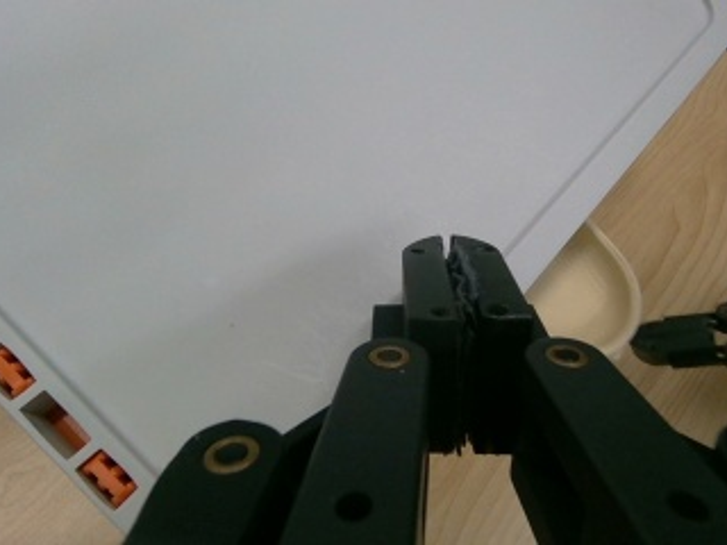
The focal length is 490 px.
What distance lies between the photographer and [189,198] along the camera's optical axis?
0.137 meters

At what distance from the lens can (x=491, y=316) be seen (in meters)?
0.078

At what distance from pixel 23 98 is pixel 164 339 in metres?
0.079

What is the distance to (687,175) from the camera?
1.215 feet

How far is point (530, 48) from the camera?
19.4 cm

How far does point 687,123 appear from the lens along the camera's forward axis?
39.0cm

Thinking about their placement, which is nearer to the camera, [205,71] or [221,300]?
[221,300]

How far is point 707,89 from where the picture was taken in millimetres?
411

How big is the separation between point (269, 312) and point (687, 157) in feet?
1.287

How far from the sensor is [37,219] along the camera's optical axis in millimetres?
122

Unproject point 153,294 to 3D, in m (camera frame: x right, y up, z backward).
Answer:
(-0.050, -0.005, -0.122)

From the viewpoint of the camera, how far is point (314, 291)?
0.134 meters

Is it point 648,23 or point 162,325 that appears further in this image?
point 648,23

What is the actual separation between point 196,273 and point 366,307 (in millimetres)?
45

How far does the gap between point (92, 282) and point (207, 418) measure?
42 millimetres

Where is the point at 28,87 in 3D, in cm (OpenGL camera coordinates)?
(-9.1, 5.0, -13.8)

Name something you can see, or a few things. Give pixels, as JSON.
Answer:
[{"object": "cream slipper", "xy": [591, 298]}]

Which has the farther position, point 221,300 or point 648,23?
point 648,23
